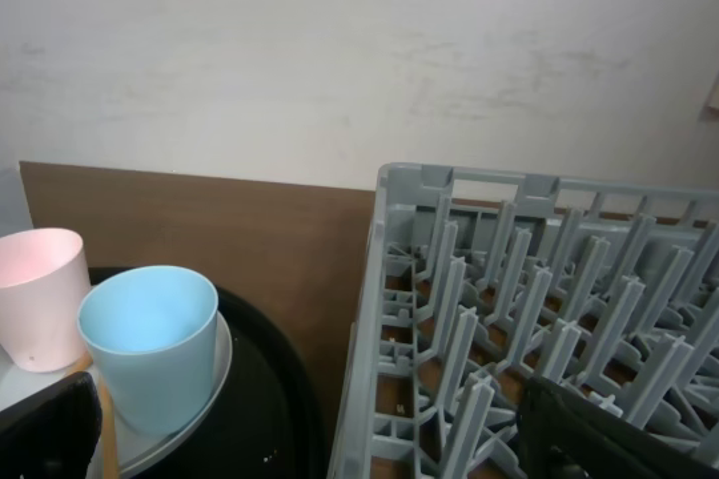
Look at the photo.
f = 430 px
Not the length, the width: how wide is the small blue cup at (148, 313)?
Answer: 0.063 m.
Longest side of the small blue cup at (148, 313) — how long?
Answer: 0.098 m.
